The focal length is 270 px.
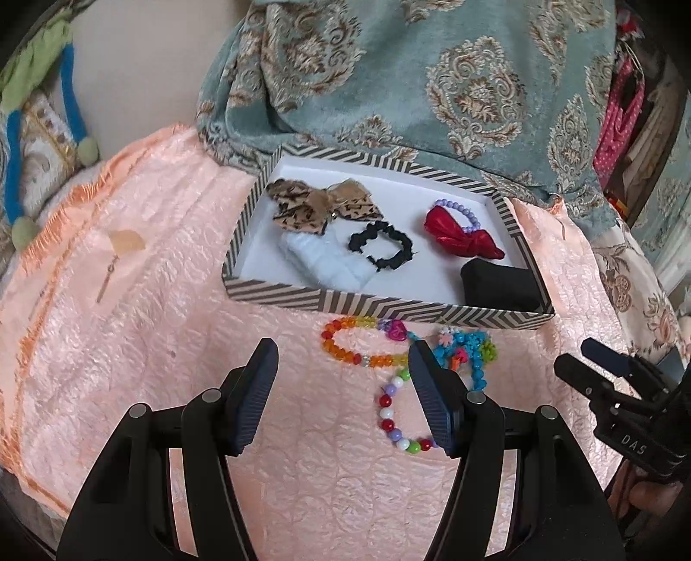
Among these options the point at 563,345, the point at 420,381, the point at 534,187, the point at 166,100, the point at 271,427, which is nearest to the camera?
the point at 420,381

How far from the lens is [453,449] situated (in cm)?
6.2

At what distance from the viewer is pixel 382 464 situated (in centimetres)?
15.1

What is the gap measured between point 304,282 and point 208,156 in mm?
288

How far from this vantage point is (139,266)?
0.726ft

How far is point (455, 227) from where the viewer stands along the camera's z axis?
28.1cm

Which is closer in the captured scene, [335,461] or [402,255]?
[335,461]

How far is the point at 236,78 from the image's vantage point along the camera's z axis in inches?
11.42

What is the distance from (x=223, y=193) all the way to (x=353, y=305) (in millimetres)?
212

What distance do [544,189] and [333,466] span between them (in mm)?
658

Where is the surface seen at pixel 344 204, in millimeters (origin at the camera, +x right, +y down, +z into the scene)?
(3, -82, 272)

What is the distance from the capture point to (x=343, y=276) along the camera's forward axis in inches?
8.11

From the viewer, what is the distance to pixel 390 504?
132mm

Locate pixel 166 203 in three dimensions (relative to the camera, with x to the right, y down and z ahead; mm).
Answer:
(-229, -104, 281)

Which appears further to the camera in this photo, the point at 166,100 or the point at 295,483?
the point at 166,100

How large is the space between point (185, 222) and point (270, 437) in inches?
8.58

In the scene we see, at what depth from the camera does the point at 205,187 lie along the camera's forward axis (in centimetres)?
30.5

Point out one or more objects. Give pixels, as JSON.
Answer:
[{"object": "multicolour bead bracelet", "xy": [391, 420]}]
